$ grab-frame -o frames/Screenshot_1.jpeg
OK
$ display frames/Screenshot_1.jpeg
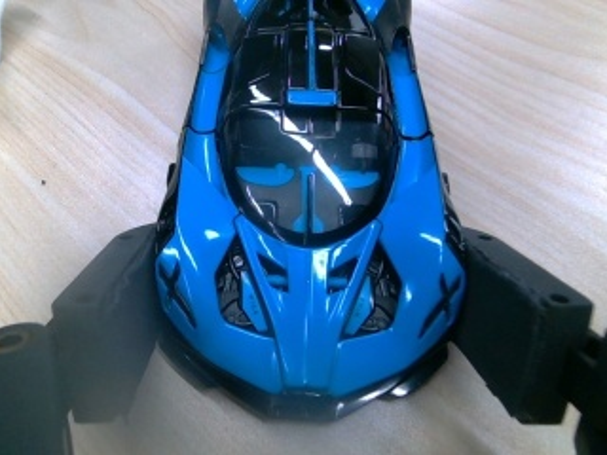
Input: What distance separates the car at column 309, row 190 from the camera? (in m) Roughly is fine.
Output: Approximately 0.08 metres.
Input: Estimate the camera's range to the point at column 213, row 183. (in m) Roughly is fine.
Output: Approximately 0.08 metres.
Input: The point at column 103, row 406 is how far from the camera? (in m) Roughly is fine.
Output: Approximately 0.06 metres.
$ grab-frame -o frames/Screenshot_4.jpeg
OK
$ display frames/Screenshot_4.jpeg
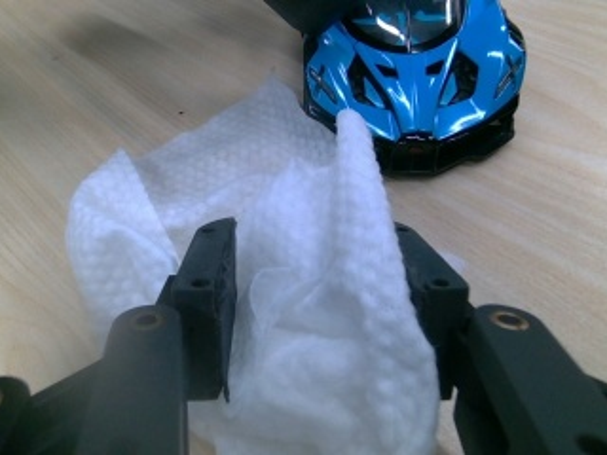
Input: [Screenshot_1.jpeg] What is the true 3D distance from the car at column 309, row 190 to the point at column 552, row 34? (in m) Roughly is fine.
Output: Approximately 0.15 metres.
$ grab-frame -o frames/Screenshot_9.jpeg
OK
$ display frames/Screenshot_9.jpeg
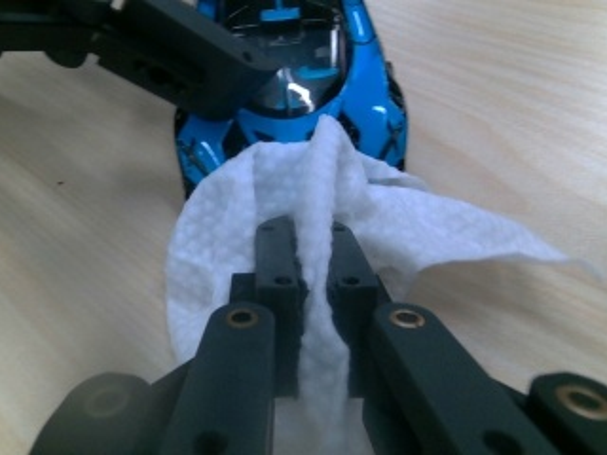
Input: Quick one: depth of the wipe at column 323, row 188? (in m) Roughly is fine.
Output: Approximately 0.09 metres.
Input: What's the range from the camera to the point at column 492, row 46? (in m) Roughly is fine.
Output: Approximately 0.17 metres.
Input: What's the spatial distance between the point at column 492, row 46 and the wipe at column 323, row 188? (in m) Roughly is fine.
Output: Approximately 0.13 metres.
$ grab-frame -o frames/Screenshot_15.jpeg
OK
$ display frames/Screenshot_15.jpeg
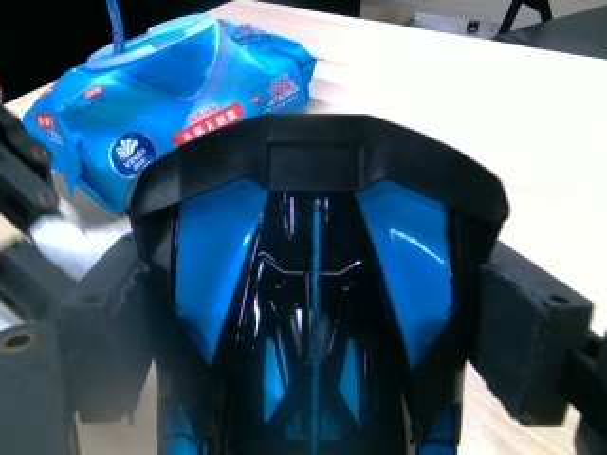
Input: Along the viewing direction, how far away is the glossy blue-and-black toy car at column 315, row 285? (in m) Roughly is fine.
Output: Approximately 0.08 metres.
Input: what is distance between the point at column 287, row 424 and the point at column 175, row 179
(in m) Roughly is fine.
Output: Approximately 0.05 metres.
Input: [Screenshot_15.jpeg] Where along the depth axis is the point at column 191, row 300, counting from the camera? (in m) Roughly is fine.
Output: Approximately 0.07 metres.
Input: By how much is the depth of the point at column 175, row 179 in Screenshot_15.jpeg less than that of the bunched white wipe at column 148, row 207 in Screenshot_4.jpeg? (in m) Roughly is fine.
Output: 0.04 metres.
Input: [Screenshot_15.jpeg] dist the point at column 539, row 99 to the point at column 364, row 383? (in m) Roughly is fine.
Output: Approximately 0.33 metres.
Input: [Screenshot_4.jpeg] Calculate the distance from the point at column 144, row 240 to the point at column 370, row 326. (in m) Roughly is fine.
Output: Approximately 0.06 metres.
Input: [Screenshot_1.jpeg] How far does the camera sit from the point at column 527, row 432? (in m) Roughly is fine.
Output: Approximately 0.10 metres.
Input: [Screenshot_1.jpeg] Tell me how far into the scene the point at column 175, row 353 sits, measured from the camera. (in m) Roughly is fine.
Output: Approximately 0.08 metres.
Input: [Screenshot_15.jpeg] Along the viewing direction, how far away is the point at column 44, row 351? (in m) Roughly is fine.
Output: Approximately 0.06 metres.
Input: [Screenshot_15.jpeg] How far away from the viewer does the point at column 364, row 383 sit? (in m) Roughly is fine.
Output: Approximately 0.08 metres.
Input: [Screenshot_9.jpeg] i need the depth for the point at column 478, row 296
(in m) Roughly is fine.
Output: Approximately 0.11 metres.
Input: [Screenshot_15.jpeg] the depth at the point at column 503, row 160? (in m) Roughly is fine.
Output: Approximately 0.29 metres.
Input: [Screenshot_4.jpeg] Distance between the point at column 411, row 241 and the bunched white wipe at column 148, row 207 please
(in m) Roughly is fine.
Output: Approximately 0.07 metres.
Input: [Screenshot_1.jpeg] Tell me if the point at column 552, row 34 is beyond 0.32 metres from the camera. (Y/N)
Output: N.
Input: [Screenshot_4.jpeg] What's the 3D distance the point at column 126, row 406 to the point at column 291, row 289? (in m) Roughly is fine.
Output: Approximately 0.04 metres.
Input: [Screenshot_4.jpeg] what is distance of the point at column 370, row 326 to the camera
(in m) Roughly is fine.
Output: Approximately 0.07 metres.
